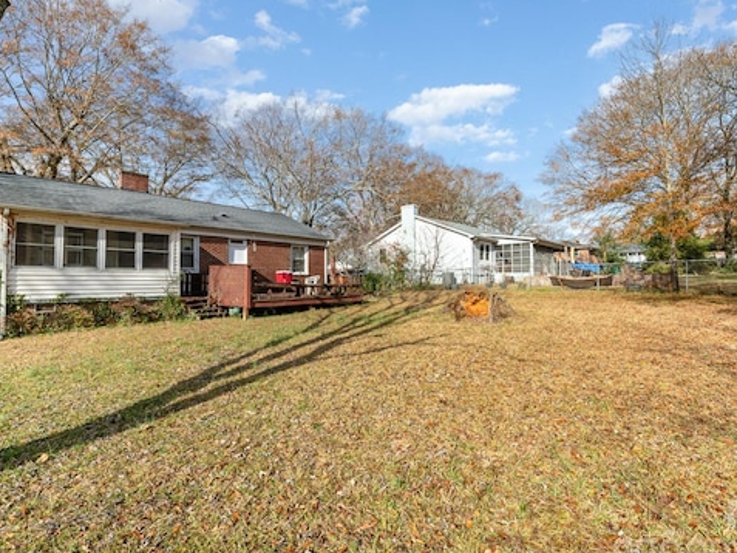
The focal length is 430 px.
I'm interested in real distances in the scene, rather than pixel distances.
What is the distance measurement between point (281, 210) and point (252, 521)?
99.9 ft

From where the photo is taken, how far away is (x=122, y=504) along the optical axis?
3109mm

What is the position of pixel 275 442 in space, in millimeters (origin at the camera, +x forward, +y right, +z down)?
(4033, -835, 1508)

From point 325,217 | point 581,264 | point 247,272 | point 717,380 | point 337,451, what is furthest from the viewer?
point 325,217

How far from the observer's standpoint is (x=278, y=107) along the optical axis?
31205 mm

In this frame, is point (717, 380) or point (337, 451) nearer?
point (337, 451)

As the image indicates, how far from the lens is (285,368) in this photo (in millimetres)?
6696

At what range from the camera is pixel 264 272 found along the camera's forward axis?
17.3 m

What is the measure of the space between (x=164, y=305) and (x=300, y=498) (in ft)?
35.7

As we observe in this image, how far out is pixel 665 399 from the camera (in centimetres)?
478

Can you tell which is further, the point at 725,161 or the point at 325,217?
the point at 325,217

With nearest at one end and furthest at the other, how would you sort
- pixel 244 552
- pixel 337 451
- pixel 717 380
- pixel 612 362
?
pixel 244 552, pixel 337 451, pixel 717 380, pixel 612 362

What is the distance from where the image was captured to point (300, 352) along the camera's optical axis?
776 centimetres

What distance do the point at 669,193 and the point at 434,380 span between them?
1347cm

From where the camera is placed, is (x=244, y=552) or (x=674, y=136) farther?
(x=674, y=136)

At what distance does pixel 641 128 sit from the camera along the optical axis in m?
15.6

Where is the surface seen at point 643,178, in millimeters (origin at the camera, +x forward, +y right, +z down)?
(14602, 9780, -3499)

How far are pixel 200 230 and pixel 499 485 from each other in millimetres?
13881

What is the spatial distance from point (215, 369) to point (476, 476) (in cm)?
461

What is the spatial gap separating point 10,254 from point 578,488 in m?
12.9

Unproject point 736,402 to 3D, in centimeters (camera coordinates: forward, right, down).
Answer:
(458, 408, 139)

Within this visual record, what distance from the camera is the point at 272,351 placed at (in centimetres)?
793

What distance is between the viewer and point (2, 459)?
385cm
